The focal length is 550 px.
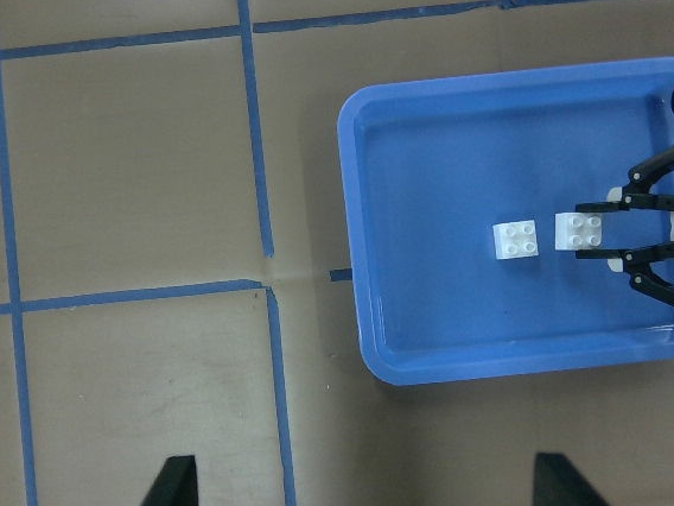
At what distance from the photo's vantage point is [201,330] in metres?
0.515

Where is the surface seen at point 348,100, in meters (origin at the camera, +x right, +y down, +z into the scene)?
(0.010, -0.136, 0.493)

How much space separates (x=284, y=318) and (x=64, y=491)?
26.2 cm

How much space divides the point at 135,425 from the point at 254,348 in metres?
0.133

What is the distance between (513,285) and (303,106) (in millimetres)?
260

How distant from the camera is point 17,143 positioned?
20.51 inches

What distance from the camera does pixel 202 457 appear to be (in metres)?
0.509

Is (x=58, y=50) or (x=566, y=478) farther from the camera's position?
(x=58, y=50)

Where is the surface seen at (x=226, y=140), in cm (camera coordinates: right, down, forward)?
(-10.5, -10.7, 52.3)

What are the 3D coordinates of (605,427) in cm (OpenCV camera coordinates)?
(25.0, 16.2, 51.3)

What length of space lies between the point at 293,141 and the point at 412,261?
160mm

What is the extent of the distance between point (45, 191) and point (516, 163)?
0.447 meters

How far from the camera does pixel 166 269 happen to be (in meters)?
0.517

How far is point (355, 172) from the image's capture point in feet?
1.607

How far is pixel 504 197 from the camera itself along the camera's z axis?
521 mm

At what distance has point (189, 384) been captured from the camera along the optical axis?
51.2cm

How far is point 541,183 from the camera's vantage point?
20.55 inches

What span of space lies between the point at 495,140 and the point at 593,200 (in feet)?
0.353

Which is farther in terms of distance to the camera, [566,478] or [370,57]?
[370,57]

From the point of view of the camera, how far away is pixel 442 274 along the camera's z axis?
518 millimetres
